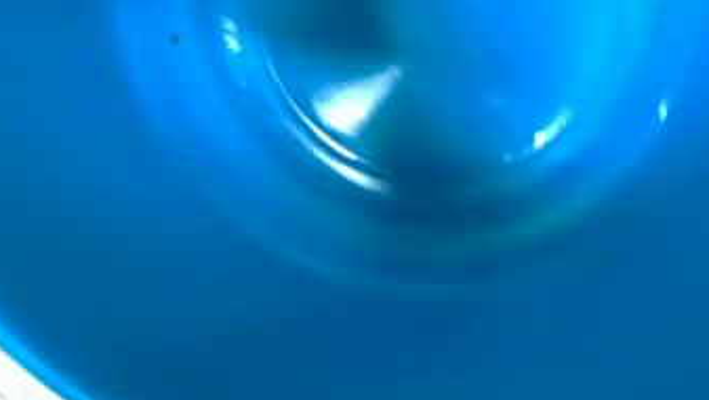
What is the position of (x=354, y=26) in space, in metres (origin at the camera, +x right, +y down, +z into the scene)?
(0.000, -0.023, 0.095)

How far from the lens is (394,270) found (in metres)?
0.092

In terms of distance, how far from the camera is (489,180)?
95 millimetres

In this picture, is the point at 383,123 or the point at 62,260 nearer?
the point at 62,260

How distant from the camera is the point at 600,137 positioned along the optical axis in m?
0.091

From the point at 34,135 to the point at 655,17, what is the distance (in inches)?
2.90

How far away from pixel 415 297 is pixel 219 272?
0.081 ft

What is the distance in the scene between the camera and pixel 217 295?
78 mm

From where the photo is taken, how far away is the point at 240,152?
94mm

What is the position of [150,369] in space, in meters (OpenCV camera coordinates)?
(-0.018, 0.015, 0.064)

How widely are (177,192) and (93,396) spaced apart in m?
0.032

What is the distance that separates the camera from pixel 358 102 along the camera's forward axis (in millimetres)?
97

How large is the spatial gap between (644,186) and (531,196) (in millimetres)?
16

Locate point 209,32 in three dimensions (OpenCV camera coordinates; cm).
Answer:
(-1.8, -2.1, 9.4)

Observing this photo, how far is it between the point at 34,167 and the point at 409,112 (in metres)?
0.046

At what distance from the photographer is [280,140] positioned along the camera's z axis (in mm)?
97

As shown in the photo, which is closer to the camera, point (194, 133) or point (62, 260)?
point (62, 260)

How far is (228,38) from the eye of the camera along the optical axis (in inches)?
3.76

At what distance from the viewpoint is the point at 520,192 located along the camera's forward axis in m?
0.094
